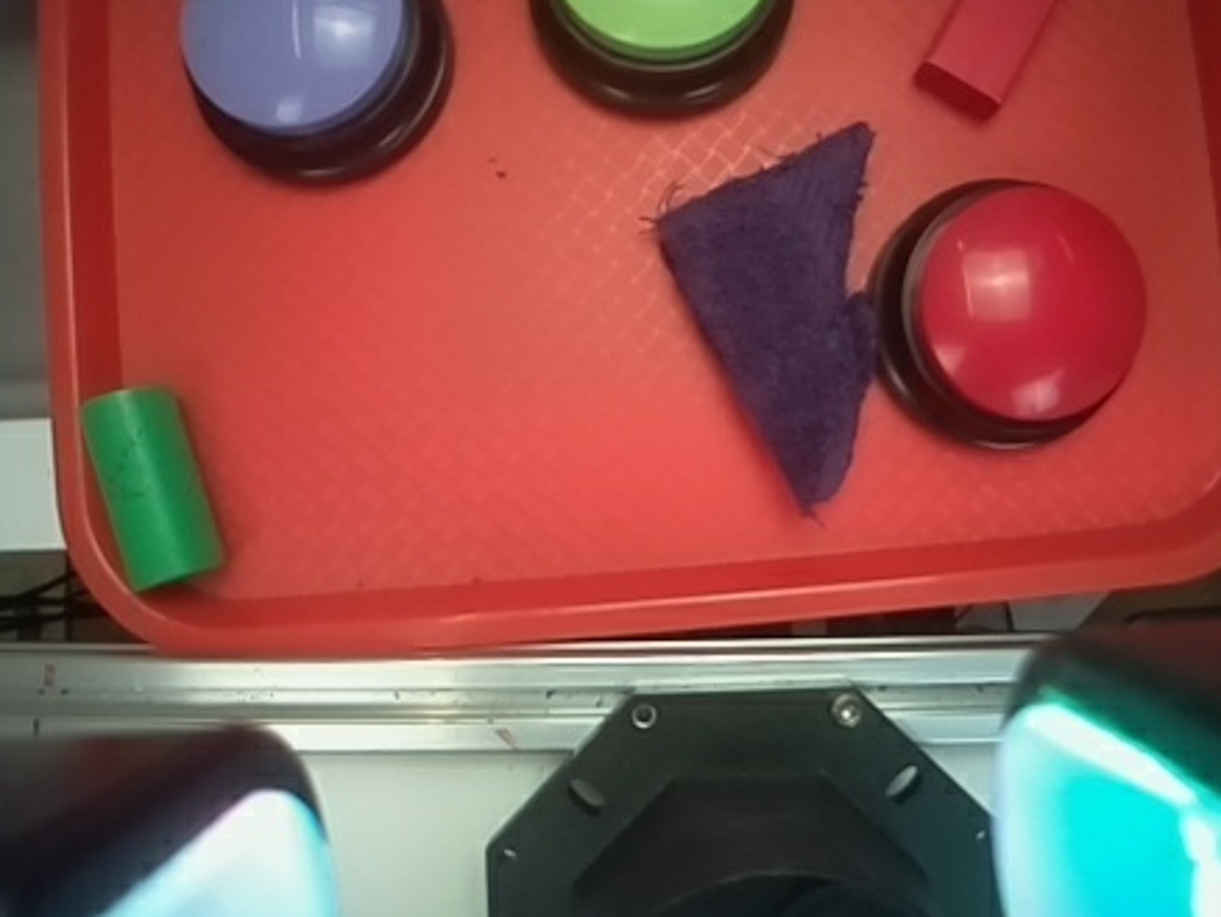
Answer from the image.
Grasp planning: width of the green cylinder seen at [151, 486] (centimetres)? 3 cm
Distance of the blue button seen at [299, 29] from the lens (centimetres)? 27 cm
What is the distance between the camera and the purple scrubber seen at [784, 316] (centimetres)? 29 cm
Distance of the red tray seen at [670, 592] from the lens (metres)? 0.30 m
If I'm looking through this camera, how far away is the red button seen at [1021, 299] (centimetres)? 28 cm
